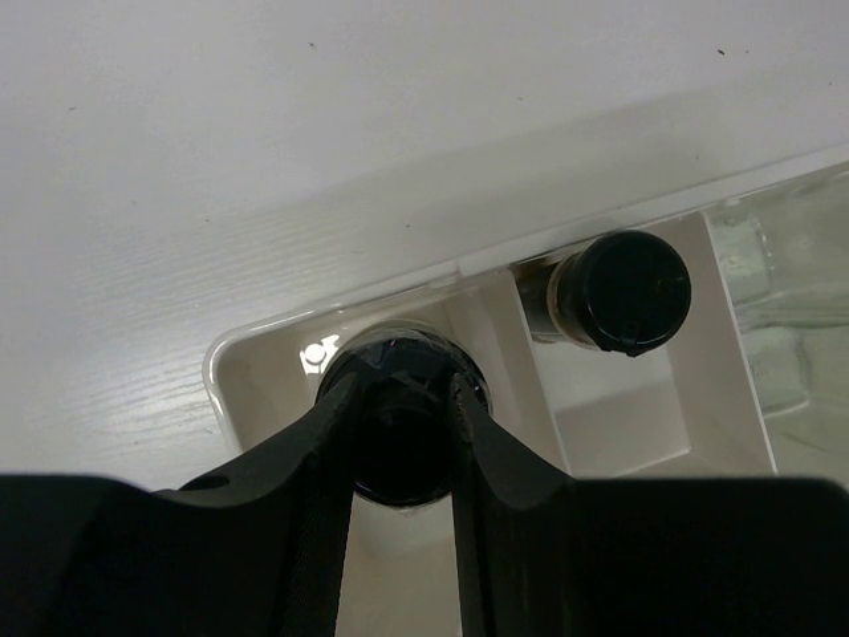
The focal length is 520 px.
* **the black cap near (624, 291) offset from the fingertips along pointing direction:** 3.4 cm
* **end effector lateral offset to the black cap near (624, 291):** 7.1 cm to the right
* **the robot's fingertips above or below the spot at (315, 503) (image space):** above
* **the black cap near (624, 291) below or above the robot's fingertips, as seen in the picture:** above
